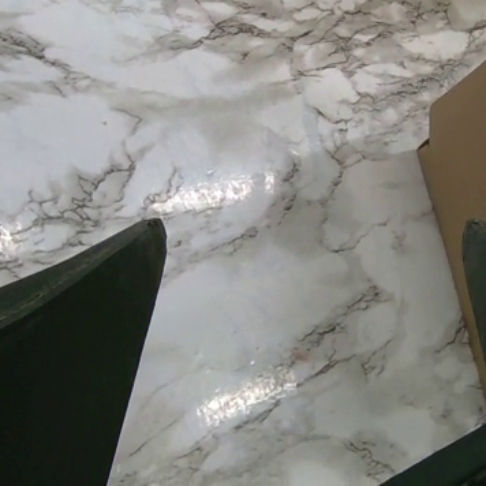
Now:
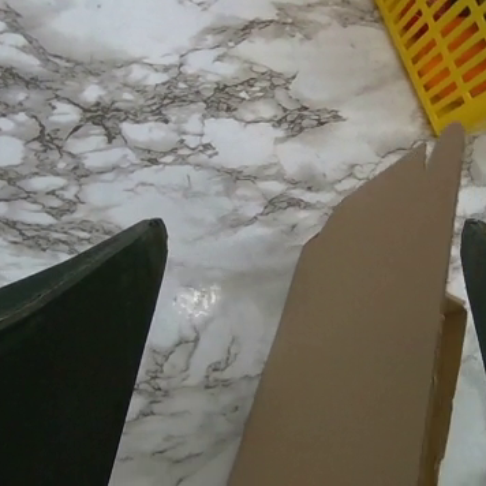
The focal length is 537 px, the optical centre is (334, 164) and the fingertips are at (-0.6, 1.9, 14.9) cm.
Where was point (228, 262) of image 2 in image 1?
[169, 88]
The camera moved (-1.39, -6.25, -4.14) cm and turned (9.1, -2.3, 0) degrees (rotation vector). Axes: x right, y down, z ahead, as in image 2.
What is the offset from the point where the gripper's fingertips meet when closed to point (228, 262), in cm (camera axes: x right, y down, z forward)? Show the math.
Same point in image 1: (169, 88)
Lens distortion: small
With the camera's turn undone = (169, 88) rotated by (-9.1, 2.3, 0) degrees = (194, 174)
Shift in y = 174 - 262 = -88 px
Pixels from centre = 174 - 164 = 10 px
Depth = (focal length × move down - pixels from centre × move ahead) / shift = (537 × (-6.25) - 10 × (-4.14)) / (-88) = (-3356.25 - (-41.4)) / (-88) = -3314.85 / (-88) = 37.7 cm
Right of the camera = (x - centre x) × depth / focal length = (228 - 334) × 37.7 / 537 = -7.4 cm
Down from the camera = (y - centre y) × depth / focal length = (262 - 164) × 37.7 / 537 = 6.9 cm
Offset = (right, down, depth) - fingertips = (-7.4, 6.9, 37.7) - (-0.6, 1.9, 14.9) = (-6.8, 5.0, 22.8) cm
Would closing now pinch that exact spot? no
